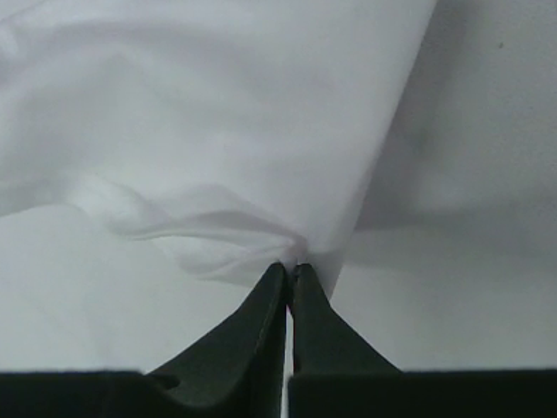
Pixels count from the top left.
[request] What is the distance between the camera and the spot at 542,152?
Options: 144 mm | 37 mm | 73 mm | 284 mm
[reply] 144 mm
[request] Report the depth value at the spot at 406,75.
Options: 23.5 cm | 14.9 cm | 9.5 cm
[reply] 14.9 cm
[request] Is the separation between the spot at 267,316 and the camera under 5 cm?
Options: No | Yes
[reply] No
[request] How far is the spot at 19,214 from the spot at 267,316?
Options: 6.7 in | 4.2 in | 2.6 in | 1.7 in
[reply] 6.7 in
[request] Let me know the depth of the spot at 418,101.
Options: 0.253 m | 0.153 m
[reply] 0.153 m
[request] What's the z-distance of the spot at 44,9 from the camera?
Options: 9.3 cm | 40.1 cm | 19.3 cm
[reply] 19.3 cm
